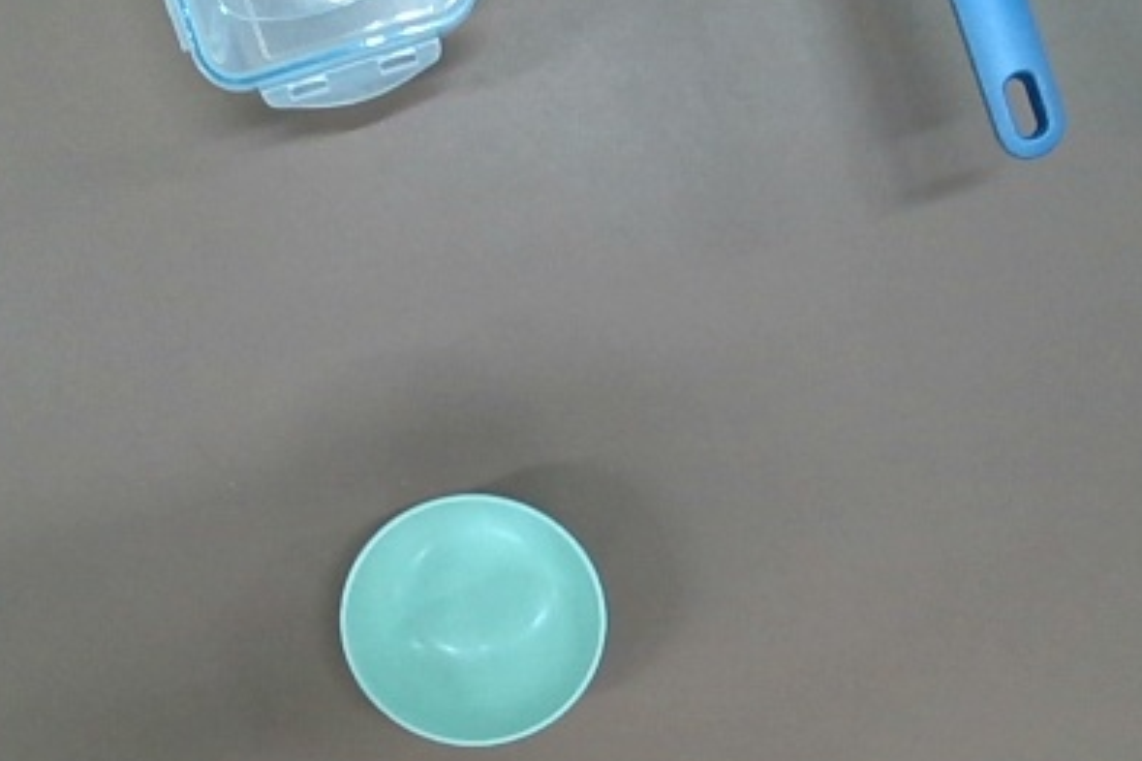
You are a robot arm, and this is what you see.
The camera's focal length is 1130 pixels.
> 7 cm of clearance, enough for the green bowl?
No
